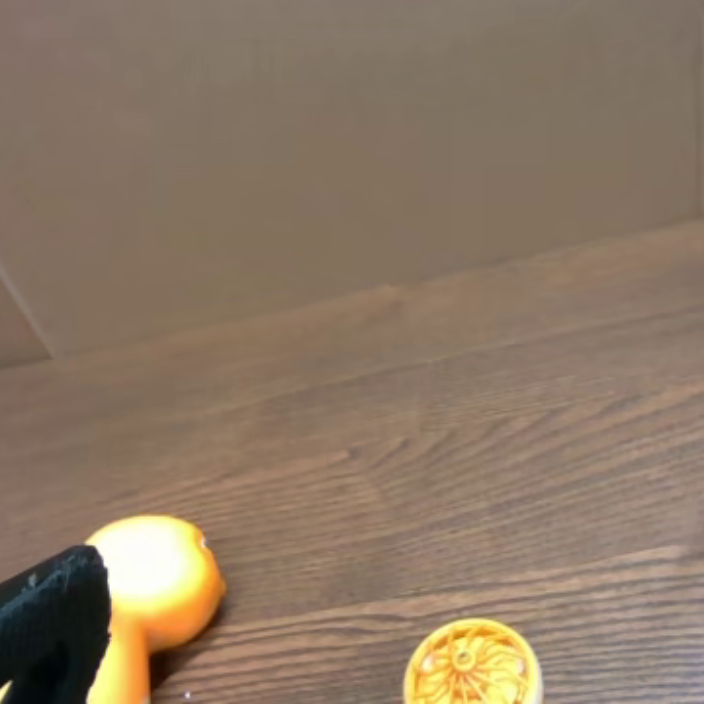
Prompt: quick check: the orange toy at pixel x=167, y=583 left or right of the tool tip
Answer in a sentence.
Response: The side of the gripper that the orange toy at pixel x=167, y=583 is on is the left.

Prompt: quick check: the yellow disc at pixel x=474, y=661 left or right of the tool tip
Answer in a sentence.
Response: The side of the gripper that the yellow disc at pixel x=474, y=661 is on is the right.

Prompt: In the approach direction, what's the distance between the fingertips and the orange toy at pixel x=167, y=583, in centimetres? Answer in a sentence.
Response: For the fingertips to be even with the orange toy at pixel x=167, y=583, the arm must advance 13.5 centimetres.

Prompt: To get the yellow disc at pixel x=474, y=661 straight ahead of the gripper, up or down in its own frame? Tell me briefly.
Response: The gripper should go down.

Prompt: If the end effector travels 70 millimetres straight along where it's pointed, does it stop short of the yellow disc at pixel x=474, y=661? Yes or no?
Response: Yes.

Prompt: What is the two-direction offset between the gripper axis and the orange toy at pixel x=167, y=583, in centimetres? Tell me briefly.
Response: Shift 11.3 centimetres to the left and 14.2 centimetres down.

